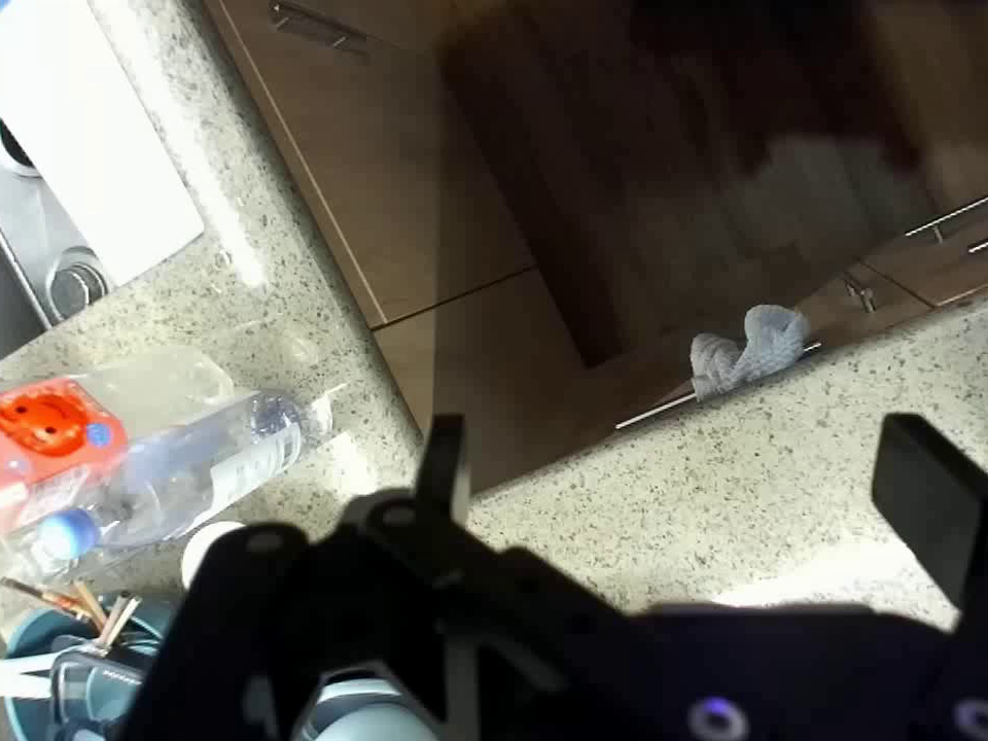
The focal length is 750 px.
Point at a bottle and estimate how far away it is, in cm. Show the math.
Location: (21, 449)
Endpoints: (30, 383), (67, 506)
Span in the image = sqrt((67 - 30)**2 + (506 - 383)**2) = 128 px
True span ~ 9.4 cm
Distance = focal length * true span / span in the image = 750 * 9.4 / 128 = 55.1 cm
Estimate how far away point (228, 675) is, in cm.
8.4
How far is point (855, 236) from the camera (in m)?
1.278
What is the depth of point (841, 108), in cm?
124.3
